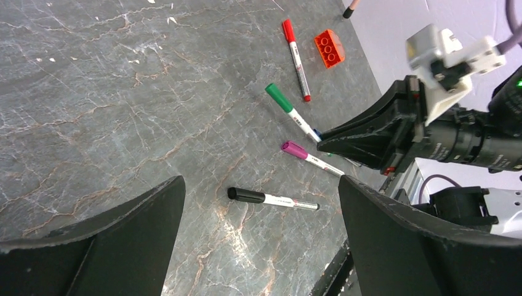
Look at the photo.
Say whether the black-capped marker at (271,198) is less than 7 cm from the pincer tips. nope
